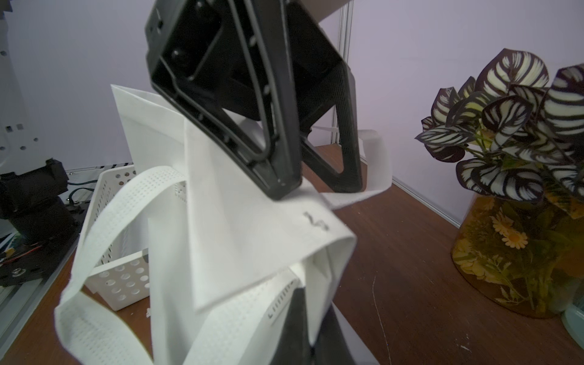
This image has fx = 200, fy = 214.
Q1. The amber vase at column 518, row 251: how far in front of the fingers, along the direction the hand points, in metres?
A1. 0.138 metres.

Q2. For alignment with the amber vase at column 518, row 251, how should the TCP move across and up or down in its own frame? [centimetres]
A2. 27.6 centimetres right, 10.2 centimetres down.

